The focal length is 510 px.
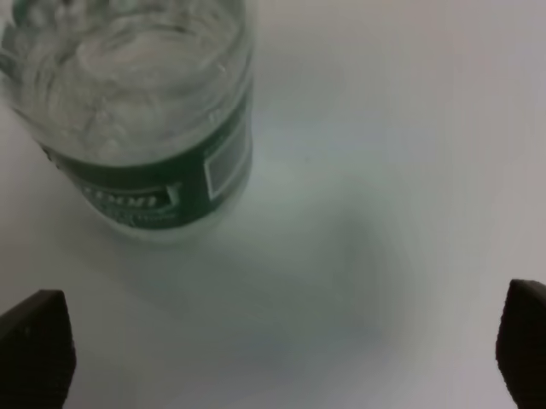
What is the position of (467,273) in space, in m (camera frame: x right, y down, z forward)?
(0.071, 0.024, 0.187)

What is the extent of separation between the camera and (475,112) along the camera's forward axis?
209mm

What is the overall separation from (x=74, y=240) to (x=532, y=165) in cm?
17.4

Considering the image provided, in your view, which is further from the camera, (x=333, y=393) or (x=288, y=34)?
(x=288, y=34)

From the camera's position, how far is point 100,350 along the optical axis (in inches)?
6.53

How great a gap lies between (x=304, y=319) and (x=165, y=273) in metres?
0.050

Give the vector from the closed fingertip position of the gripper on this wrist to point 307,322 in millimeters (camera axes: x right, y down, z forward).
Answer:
(8, 9, 56)

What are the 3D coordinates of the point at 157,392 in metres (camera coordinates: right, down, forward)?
(-0.036, 0.058, 0.163)

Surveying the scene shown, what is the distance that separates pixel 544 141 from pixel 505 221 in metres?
0.041

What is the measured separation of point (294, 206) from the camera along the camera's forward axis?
7.43 inches

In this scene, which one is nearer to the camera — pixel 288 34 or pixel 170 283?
pixel 170 283

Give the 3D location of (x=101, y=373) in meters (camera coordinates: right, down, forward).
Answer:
(-0.053, 0.052, 0.164)

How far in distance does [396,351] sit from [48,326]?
0.375 feet

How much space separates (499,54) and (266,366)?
0.160 m

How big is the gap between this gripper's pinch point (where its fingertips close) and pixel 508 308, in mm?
50

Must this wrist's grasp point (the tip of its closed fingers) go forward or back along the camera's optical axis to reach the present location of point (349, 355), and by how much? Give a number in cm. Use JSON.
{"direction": "forward", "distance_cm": 5.4}

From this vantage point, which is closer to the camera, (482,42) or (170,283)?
(170,283)

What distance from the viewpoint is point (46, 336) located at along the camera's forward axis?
0.107 m

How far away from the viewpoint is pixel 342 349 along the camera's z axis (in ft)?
0.570

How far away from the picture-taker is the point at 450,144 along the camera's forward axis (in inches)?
8.00

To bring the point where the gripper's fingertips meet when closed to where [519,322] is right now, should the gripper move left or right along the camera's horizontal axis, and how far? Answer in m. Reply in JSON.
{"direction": "right", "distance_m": 0.049}

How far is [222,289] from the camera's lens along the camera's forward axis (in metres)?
0.176

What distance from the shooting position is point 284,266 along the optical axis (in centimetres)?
18.1

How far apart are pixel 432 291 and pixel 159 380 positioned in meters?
0.098

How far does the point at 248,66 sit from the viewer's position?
0.201 m
